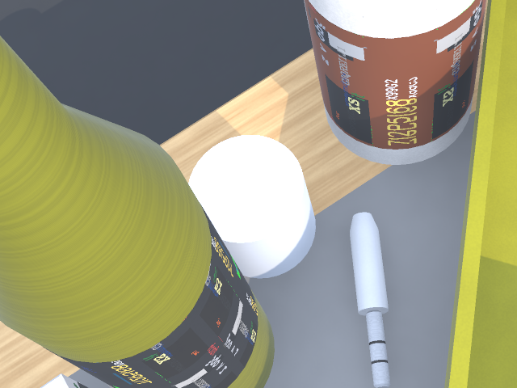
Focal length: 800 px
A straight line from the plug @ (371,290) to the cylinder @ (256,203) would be 2.3 in long.
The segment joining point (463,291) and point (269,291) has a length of 4.2 in.
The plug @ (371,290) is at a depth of 12.4 in.
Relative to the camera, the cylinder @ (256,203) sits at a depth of 12.1 in.
